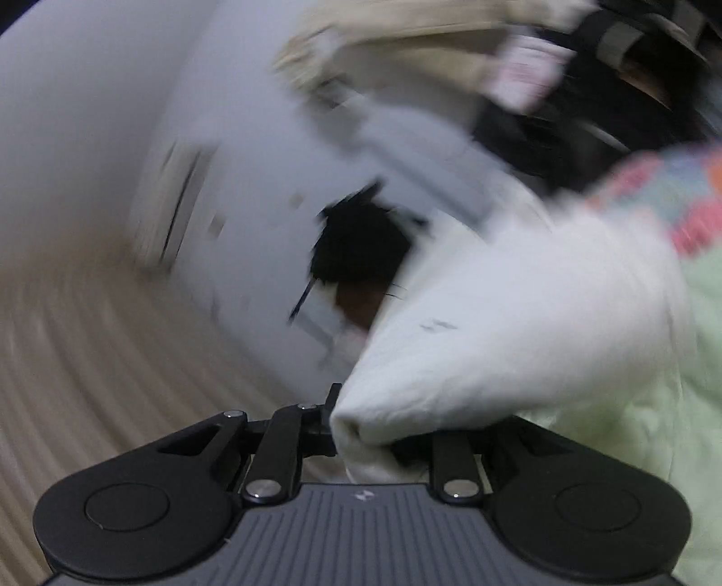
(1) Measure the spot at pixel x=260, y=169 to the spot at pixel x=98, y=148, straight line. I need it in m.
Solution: Around 1.078 metres
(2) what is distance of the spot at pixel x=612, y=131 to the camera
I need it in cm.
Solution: Around 67.1 centimetres
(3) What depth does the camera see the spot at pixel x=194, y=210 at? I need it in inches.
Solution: Around 66.1 inches
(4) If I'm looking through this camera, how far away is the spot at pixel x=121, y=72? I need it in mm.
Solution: Around 1090 millimetres
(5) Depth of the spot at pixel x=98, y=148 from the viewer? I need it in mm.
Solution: Around 1316 millimetres
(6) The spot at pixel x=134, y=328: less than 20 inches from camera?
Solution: Nope
